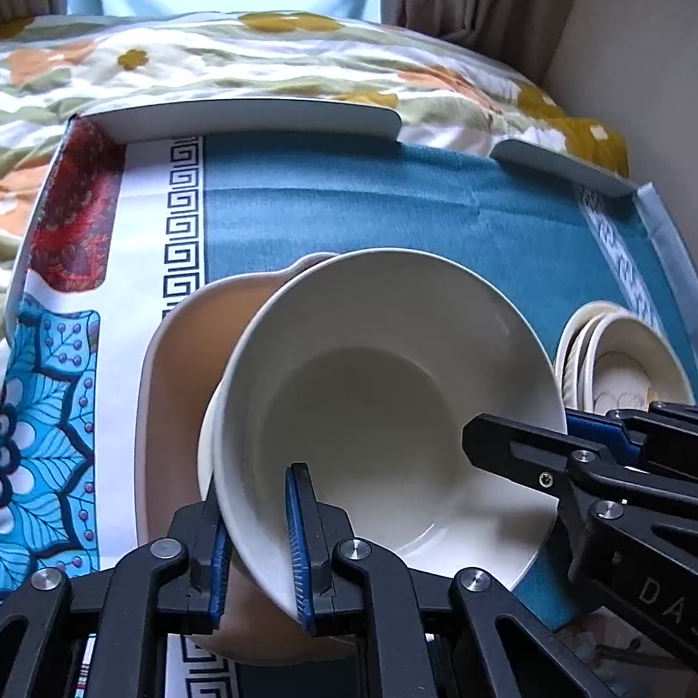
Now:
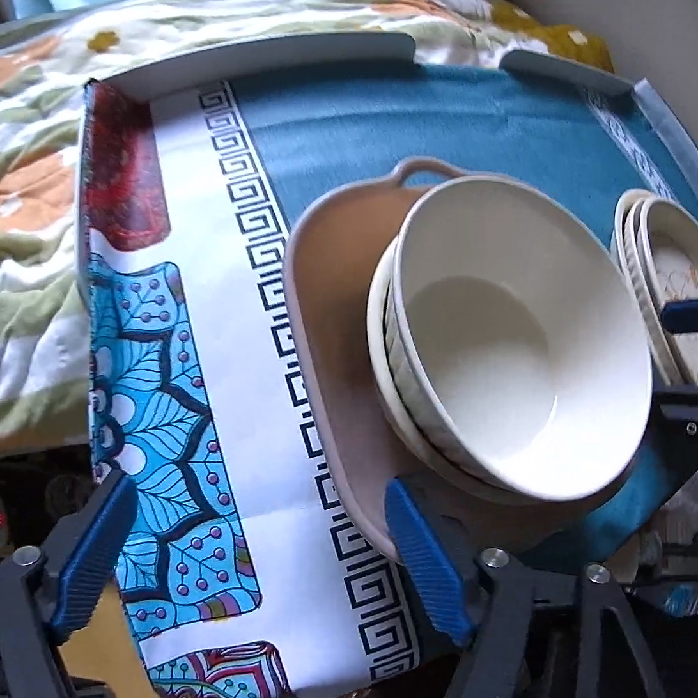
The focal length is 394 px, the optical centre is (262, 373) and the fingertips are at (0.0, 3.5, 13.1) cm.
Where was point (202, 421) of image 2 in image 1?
[85, 463]
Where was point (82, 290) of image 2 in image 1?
[10, 323]
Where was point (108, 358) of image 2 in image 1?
[18, 389]
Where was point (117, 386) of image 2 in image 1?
[23, 414]
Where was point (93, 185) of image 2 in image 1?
[42, 225]
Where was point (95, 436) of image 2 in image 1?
out of view
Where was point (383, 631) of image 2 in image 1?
[208, 690]
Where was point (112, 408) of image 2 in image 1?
[14, 432]
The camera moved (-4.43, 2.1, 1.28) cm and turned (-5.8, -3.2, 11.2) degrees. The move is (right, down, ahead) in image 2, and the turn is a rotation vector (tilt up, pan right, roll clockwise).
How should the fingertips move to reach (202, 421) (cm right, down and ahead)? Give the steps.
In image 1: (85, 463)
Lens distortion: too large to triangulate
Estimated depth ~ 18.2 cm
Right of the camera = (x - centre x) * depth / focal length = (202 - 262) * 18.2 / 394 = -2.8 cm
Down from the camera = (y - centre y) * depth / focal length = (421 - 373) * 18.2 / 394 = 2.2 cm
Offset = (right, down, depth) - fingertips = (-2.8, 2.2, 18.2) - (0.0, 3.5, 13.1) = (-2.8, -1.3, 5.1) cm
Between the fingers? no
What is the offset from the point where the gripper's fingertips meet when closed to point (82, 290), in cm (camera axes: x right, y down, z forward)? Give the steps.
In image 1: (10, 323)
Lens distortion: too large to triangulate
Estimated depth ~ 16.4 cm
Right of the camera ~ -8.2 cm
Down from the camera ~ -3.8 cm
Offset = (right, down, depth) - fingertips = (-8.2, -3.8, 16.4) - (0.0, 3.5, 13.1) = (-8.2, -7.3, 3.3) cm
Between the fingers? no
